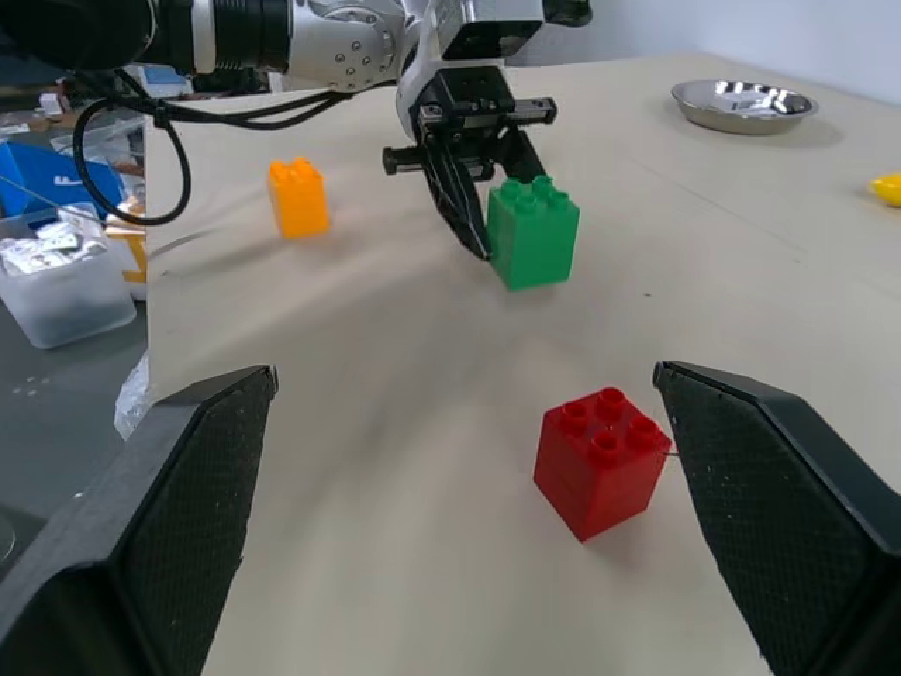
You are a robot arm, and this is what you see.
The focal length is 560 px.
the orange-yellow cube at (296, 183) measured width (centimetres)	3
